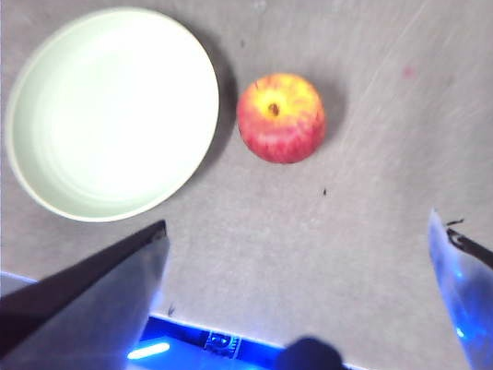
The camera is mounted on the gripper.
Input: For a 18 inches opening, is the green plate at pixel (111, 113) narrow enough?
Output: Yes.
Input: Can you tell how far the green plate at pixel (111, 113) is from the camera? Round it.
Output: 40 centimetres.
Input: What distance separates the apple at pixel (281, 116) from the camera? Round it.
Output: 32 centimetres.
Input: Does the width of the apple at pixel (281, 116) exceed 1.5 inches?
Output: Yes.
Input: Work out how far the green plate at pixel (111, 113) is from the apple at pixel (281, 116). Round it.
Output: 19 centimetres.
